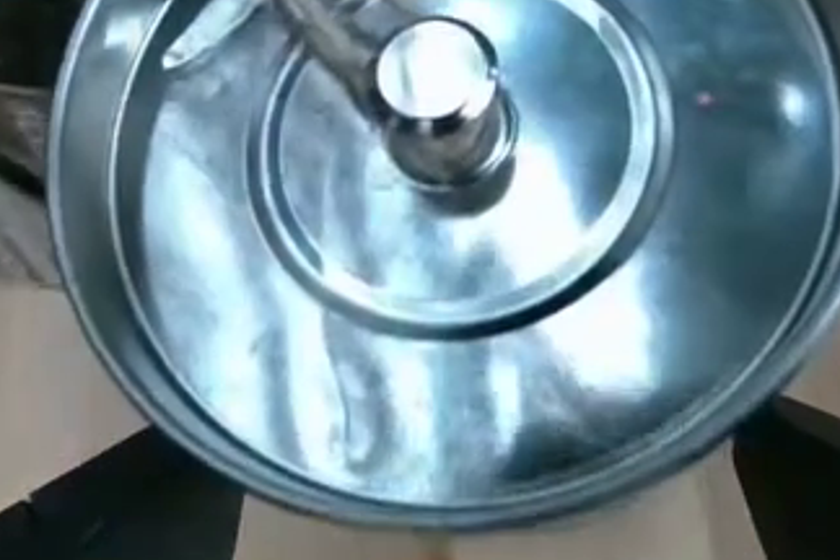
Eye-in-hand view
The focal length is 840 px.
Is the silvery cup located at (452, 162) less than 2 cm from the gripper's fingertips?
Nope.
